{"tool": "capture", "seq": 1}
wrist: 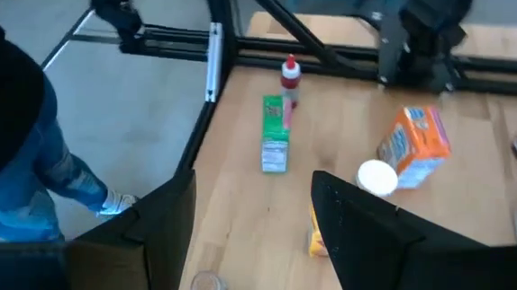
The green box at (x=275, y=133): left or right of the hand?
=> right
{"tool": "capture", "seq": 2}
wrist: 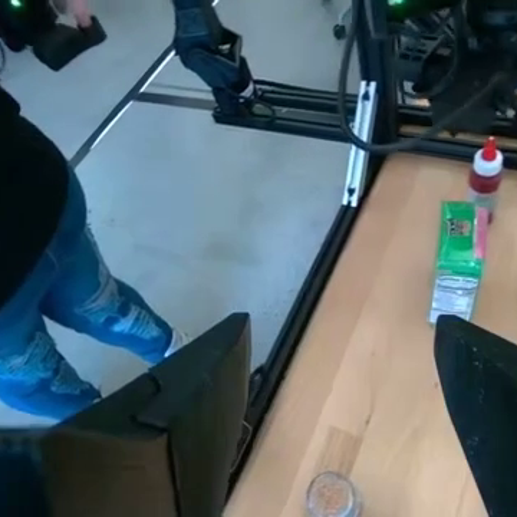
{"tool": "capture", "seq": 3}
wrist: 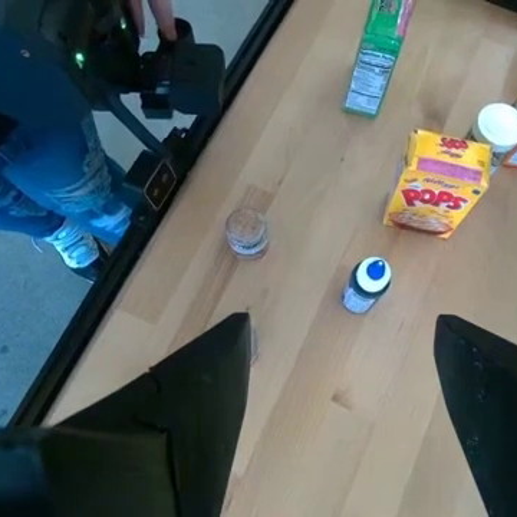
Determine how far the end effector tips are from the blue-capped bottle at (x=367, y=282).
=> approx. 11 in
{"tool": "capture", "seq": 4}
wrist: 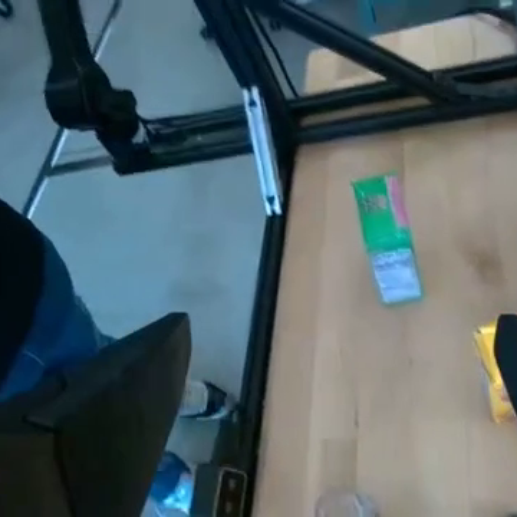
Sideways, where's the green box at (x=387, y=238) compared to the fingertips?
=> 2 in to the right
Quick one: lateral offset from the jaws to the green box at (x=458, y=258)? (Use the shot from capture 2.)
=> 5 in to the right
